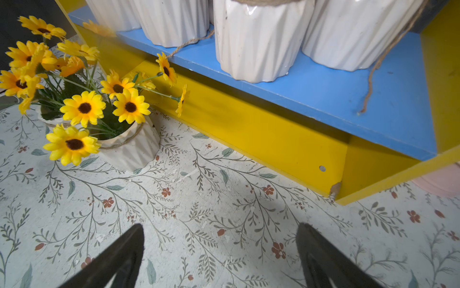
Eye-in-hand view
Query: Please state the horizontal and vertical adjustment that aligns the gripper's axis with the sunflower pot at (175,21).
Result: 60 mm to the left, 121 mm up
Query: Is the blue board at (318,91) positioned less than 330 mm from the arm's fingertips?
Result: yes
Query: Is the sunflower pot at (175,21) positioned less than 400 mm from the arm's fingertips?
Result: yes
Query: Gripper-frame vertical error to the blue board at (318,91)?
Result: 56 mm up
